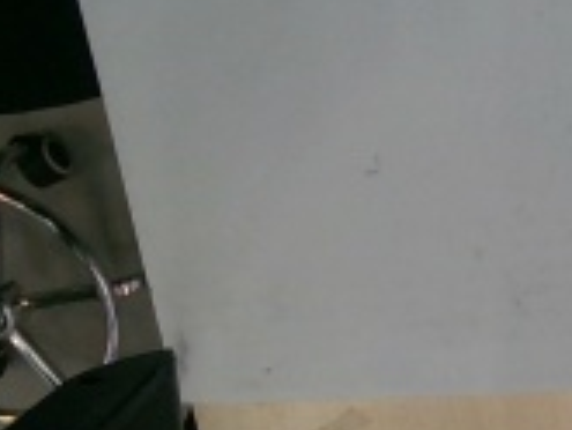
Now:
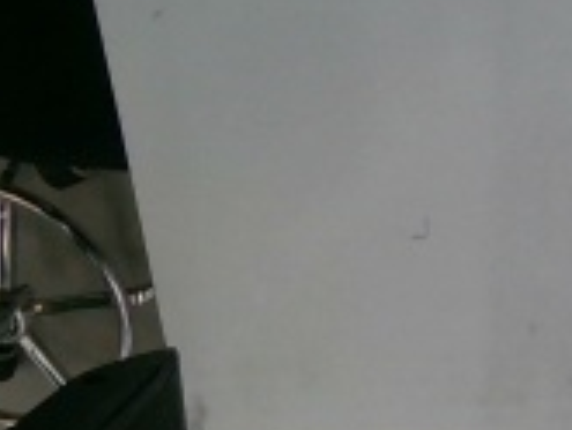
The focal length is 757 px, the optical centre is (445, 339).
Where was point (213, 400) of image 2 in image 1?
[194, 335]
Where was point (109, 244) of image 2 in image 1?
[93, 239]
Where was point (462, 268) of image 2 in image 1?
[412, 200]
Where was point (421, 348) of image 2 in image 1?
[379, 277]
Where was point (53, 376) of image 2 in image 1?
[48, 375]
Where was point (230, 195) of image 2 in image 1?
[200, 142]
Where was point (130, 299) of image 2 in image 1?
[115, 291]
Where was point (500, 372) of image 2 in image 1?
[452, 296]
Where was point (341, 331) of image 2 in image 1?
[306, 264]
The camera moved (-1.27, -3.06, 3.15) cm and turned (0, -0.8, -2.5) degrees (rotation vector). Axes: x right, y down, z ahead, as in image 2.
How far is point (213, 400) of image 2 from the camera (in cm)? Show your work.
Match in image 1: (194, 335)
Lens distortion: small
Corrected for the turn = (194, 335) rotated by (0, 0.8, 2.5) degrees = (206, 324)
Disparity in y = 324 - 400 = -76 px
Pixels from centre = 324 - 339 = -15 px
Depth = (focal length × move down - pixels from centre × move ahead) / disparity = (757 × (-3.06) - (-15) × 3.15) / (-76) = (-2316.42 - (-47.25)) / (-76) = -2269.17 / (-76) = 29.9 cm
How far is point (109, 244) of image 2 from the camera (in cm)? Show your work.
Match in image 1: (93, 239)
Lens distortion: small
Corrected for the turn = (93, 239) rotated by (0, 0.8, 2.5) degrees = (110, 225)
Disparity in y = 225 - 244 = -19 px
Pixels from centre = 225 - 339 = -114 px
Depth = (focal length × move down - pixels from centre × move ahead) / disparity = (757 × (-3.06) - (-114) × 3.15) / (-19) = (-2316.42 - (-359.1)) / (-19) = -1957.32 / (-19) = 103.0 cm
